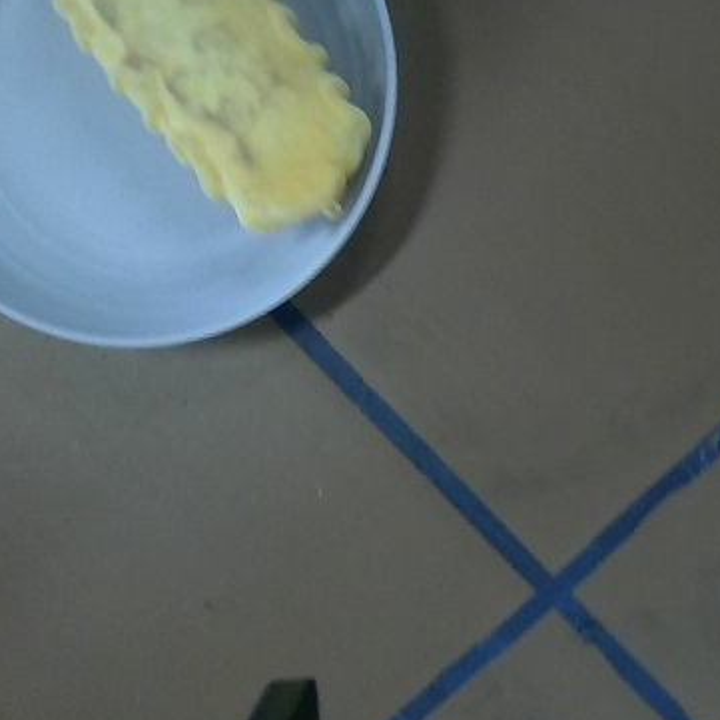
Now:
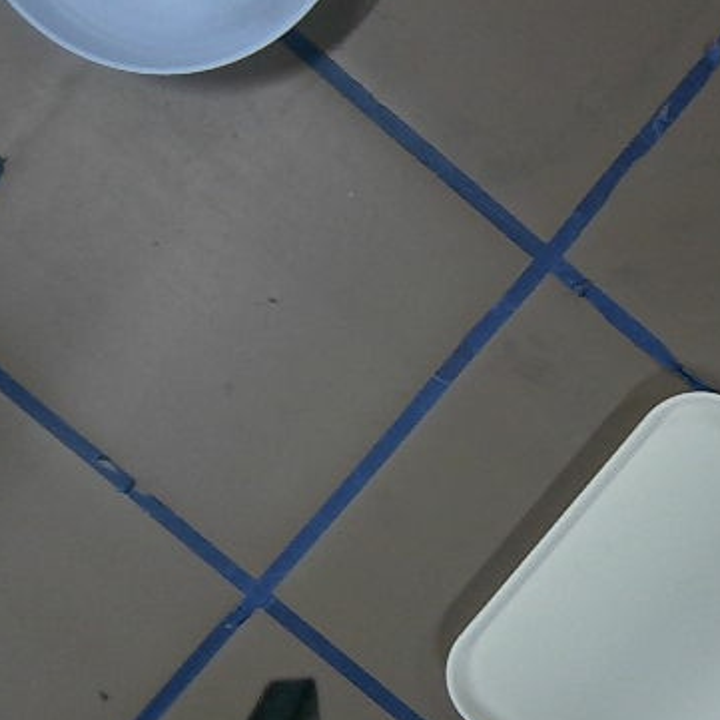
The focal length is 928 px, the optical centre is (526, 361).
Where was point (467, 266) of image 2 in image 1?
[455, 592]
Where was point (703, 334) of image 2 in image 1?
out of view
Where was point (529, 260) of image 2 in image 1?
[530, 592]
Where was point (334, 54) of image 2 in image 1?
[320, 324]
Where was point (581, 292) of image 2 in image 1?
[589, 635]
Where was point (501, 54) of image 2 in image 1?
[526, 349]
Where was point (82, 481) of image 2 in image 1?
out of view
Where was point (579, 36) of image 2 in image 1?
[623, 339]
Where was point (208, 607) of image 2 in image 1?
out of view
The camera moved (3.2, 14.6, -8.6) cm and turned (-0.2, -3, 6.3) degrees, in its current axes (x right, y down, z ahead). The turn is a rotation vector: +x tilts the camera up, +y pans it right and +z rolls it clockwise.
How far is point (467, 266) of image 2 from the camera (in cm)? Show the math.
In image 1: (455, 592)
Lens distortion: small
Corrected for the turn = (455, 592) rotated by (0.2, 3, -6.3) degrees = (529, 592)
Disparity in y = 592 - 266 = 326 px
Pixels from centre = 592 - 361 = 231 px
Depth = (focal length · move down - pixels from centre · move ahead) / disparity = (928 · 14.6 - 231 · (-8.6)) / 326 = (13548.8 - (-1986.6)) / 326 = 15535.4 / 326 = 47.7 cm
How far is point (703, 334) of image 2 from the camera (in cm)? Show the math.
In image 1: out of view, so can't triangulate
Depth by eye ≈ 47.5 cm
